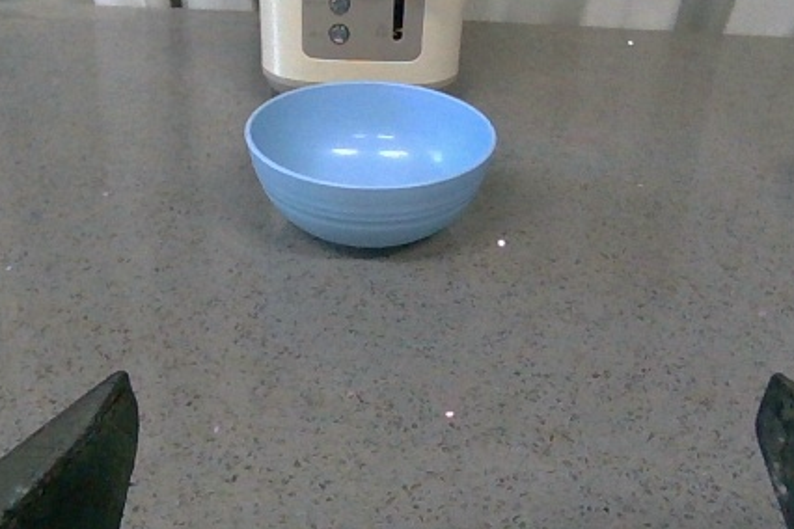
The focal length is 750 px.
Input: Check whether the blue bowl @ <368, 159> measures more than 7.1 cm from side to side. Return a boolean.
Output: True
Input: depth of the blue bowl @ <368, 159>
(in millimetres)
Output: Approximately 468 mm.
